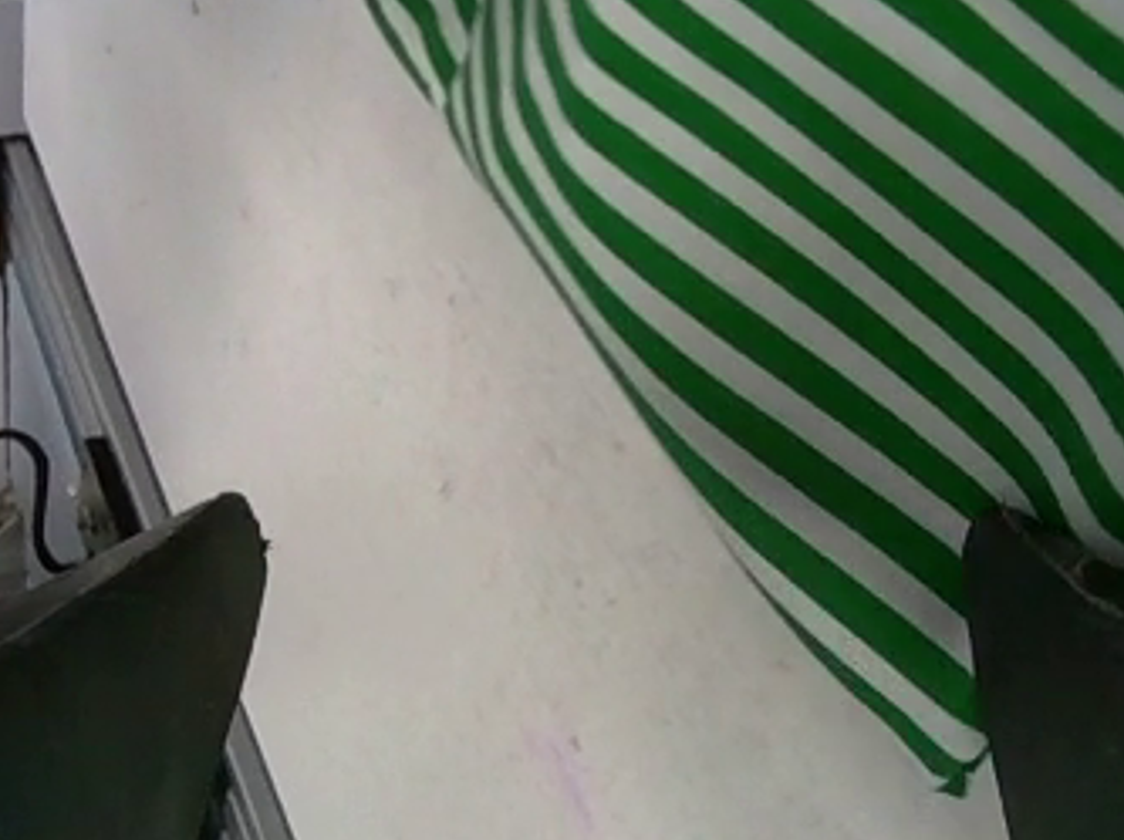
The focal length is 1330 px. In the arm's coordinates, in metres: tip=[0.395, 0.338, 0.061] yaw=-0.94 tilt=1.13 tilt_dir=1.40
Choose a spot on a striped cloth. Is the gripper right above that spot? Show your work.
Striped cloth: at (1095, 45)
Where the gripper would land: (804, 499)
Offset right in the picture ~ 0.044 m
Offset up in the picture ~ 0.052 m
Picture right, in the arm's axes = (cos(yaw), sin(yaw)) = (cos(-0.94), sin(-0.94)) = (0.590, -0.808)
Picture up, in the arm's axes = (-sin(yaw), cos(yaw)) = (0.808, 0.590)
Move = offset right * picture right + offset up * picture up = 0.044 * (0.590, -0.808) + 0.052 * (0.808, 0.590) = (0.068, -0.005) m
Target = tip + move = (0.395, 0.338) + (0.068, -0.005) = (0.463, 0.333) m
Distance to move = sqrt(0.068**2 + (-0.005)**2) = 0.068 m
Lined up (within 0.02 m)? 0.068 >= 0.02, so no
